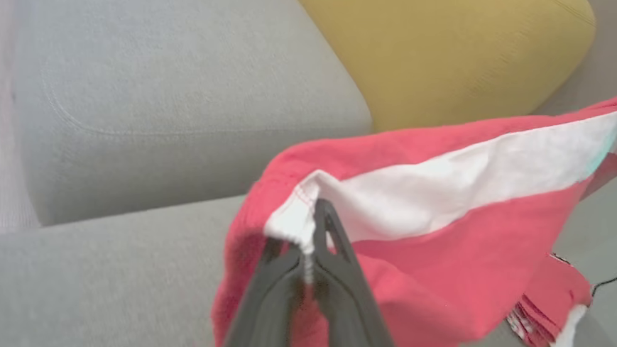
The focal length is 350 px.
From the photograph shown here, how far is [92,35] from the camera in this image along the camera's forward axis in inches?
18.46

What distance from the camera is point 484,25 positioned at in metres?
0.57

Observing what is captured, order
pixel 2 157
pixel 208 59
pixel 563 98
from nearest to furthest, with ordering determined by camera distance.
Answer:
pixel 208 59, pixel 2 157, pixel 563 98

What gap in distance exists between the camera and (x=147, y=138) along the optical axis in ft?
1.44

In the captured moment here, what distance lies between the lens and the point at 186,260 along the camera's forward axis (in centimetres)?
32.0

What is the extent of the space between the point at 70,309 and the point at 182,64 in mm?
359

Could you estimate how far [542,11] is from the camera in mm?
535

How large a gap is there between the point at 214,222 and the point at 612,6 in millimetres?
857

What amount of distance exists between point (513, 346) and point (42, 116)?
64.2 centimetres

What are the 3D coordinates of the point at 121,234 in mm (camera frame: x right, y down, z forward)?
(-177, 58, 321)

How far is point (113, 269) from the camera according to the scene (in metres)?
0.29

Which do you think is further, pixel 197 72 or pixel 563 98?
pixel 563 98

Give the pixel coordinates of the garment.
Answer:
(455, 250)

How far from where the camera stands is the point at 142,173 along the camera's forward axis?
45.0 cm

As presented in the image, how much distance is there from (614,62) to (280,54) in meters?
0.67

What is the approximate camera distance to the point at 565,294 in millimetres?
441

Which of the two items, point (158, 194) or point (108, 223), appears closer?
point (108, 223)

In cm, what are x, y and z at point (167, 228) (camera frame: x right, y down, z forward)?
(-14.1, 5.5, 34.4)
